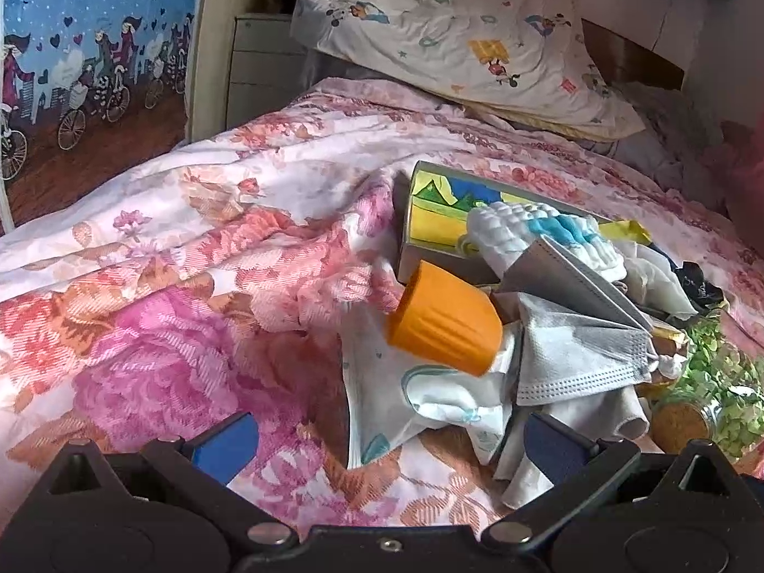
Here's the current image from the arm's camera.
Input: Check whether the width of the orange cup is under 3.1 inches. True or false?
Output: True
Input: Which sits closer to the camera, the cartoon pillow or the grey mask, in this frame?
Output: The grey mask
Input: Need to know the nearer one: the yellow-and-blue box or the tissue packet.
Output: The tissue packet
